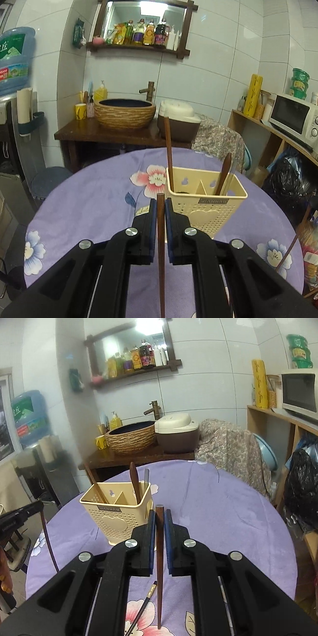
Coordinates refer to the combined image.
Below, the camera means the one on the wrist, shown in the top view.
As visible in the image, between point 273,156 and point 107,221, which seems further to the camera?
point 273,156

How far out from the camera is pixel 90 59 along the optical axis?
89.6cm

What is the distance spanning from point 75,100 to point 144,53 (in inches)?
24.24

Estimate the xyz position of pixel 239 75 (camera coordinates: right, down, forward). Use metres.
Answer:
(0.707, -0.743, 1.046)

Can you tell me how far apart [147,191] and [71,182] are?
0.235 m

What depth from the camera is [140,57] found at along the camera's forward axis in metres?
0.945

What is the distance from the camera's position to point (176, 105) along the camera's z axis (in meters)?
0.736

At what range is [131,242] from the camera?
2.68 inches

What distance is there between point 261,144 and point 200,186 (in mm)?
1093

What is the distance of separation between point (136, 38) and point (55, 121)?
77.3cm

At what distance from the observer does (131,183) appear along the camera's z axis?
1.441ft

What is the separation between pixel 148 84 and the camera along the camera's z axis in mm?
981

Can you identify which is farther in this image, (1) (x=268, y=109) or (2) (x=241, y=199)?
(1) (x=268, y=109)

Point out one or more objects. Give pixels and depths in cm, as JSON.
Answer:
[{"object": "brown wooden spoon", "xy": [224, 174], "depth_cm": 26.8}, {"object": "purple floral tablecloth", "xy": [92, 196], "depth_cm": 36.9}, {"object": "dark wooden chopstick", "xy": [161, 245], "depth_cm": 12.0}, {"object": "cream utensil holder", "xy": [206, 208], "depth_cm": 23.1}]

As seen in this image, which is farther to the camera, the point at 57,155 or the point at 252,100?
the point at 252,100

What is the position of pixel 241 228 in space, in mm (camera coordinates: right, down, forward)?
(226, 188, 335)

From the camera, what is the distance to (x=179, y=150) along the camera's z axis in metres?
0.636

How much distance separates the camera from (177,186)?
28.6cm
